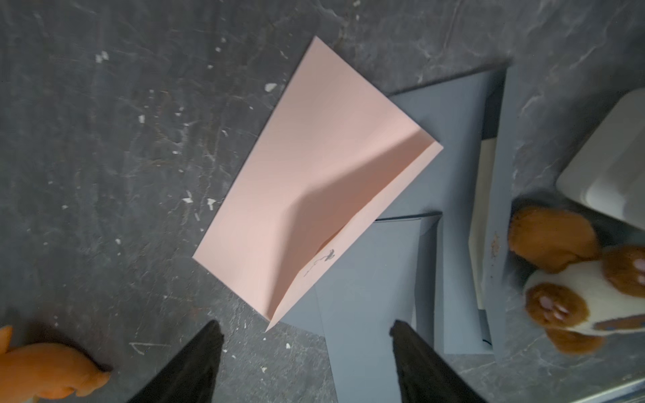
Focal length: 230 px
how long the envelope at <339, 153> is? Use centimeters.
It comes to about 22.5 centimeters.
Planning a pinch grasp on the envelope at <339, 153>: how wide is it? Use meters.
My estimate is 0.113 meters.
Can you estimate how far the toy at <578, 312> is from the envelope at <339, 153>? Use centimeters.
Approximately 17.9 centimeters.
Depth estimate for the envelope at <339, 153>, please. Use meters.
About 0.178 meters from the camera.
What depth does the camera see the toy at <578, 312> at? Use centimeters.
Maybe 14.0 centimeters.
